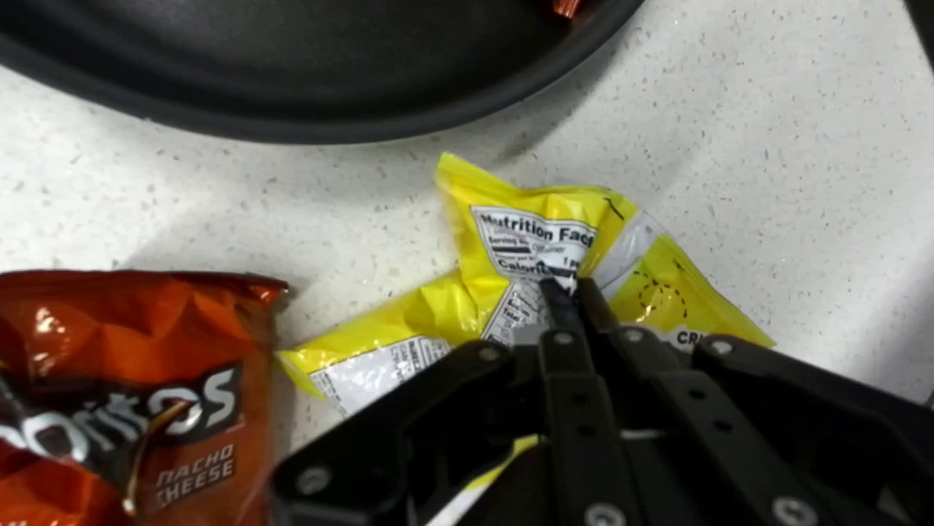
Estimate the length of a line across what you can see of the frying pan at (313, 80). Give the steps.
Real size ≈ 14.2 cm
Opposite edges: (17, 72), (571, 72)
Size in the image = 571 - 17 = 554 px
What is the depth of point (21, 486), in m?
0.139
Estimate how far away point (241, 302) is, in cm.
17.2
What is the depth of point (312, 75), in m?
0.188
